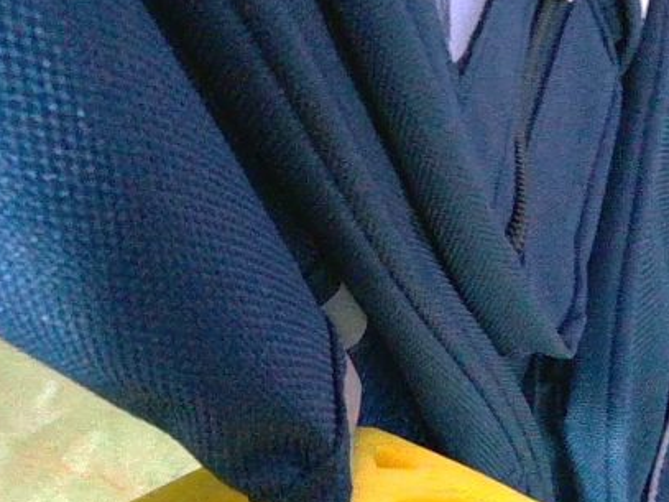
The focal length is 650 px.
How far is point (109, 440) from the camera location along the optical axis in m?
0.178

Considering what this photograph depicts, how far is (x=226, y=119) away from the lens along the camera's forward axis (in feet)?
0.245

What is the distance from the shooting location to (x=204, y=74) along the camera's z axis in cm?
7.1

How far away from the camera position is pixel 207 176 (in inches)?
2.49

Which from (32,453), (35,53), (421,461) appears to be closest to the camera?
(35,53)

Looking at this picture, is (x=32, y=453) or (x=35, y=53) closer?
(x=35, y=53)

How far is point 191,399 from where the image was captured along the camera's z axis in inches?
2.45

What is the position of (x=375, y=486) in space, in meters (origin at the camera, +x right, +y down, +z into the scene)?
(0.005, 0.026, 0.074)

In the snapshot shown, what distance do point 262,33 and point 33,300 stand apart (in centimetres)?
3.9

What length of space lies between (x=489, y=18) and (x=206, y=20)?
0.430 ft

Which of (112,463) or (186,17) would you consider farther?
(112,463)

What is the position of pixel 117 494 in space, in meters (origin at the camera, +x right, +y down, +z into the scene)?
(-0.060, 0.067, 0.180)

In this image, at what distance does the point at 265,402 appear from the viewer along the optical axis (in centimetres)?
6.5

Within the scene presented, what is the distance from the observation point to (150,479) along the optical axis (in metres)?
0.187

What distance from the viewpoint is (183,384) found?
0.062 m

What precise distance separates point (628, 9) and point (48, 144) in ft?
0.843

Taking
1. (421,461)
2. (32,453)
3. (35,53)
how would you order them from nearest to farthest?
1. (35,53)
2. (421,461)
3. (32,453)

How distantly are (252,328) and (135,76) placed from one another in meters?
0.026

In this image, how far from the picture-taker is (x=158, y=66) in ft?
0.198

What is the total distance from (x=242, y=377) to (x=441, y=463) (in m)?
0.031

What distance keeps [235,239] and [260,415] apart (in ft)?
0.058

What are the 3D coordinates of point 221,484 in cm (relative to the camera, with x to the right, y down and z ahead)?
(-1.3, 2.6, 7.4)

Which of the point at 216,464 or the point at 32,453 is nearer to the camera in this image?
the point at 216,464
